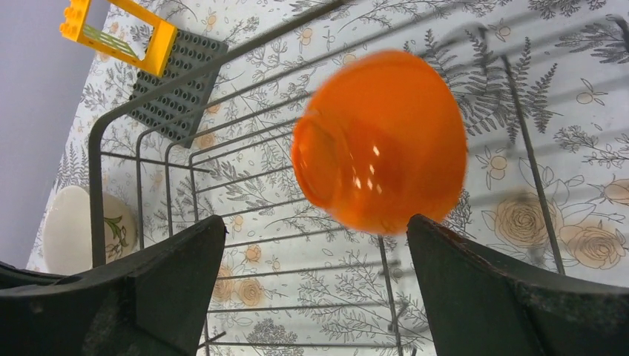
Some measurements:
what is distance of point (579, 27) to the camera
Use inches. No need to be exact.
9 in
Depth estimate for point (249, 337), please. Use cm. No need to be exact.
32 cm
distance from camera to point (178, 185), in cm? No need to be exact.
38 cm
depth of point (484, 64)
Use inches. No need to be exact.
10 in
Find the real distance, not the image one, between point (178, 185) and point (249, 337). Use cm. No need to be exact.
19 cm
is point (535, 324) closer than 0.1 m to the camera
yes
